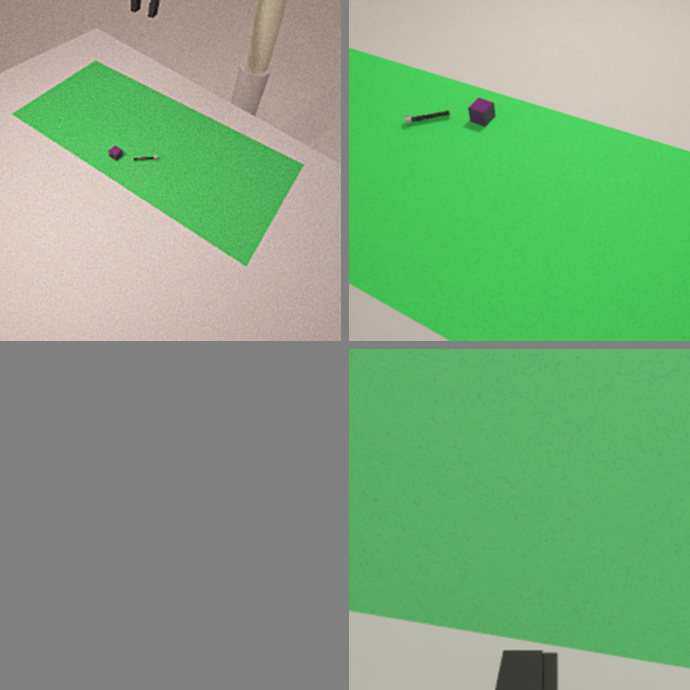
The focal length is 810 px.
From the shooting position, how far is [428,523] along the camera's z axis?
430 mm

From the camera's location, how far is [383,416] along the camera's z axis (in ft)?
1.339

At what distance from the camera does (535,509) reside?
428 millimetres

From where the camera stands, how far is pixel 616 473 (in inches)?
16.57

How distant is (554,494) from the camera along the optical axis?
0.425 metres
